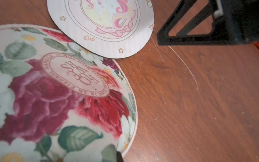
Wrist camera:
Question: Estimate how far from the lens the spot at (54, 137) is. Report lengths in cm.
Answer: 6.3 centimetres.

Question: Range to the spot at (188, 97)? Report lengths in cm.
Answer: 23.1 centimetres.

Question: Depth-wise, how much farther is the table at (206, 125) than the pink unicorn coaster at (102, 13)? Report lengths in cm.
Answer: 3.1 centimetres.

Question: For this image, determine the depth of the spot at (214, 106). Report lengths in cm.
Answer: 24.8 centimetres.

